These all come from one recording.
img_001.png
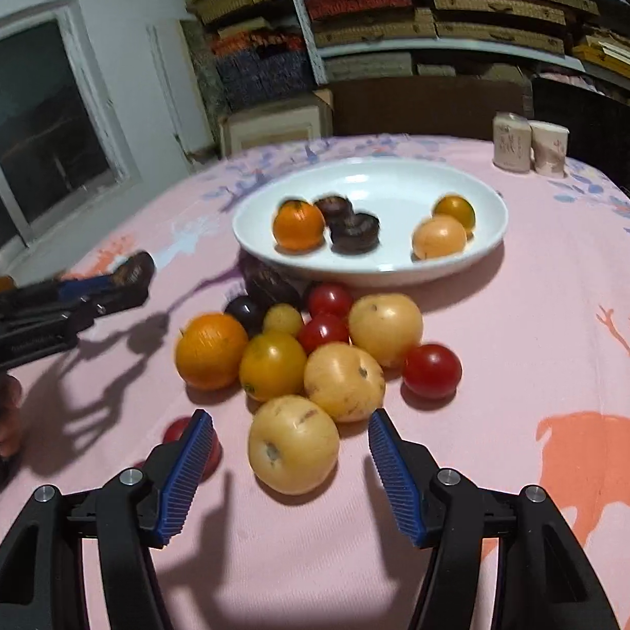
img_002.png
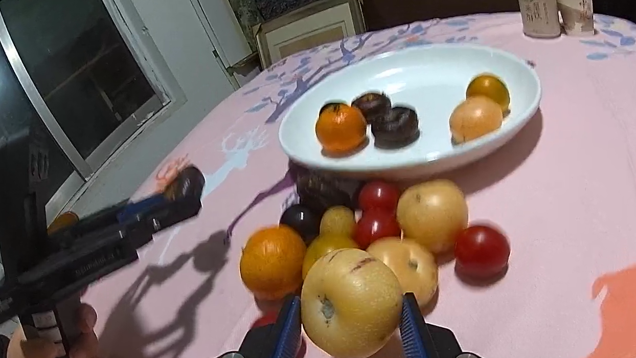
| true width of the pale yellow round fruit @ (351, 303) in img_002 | 41 mm |
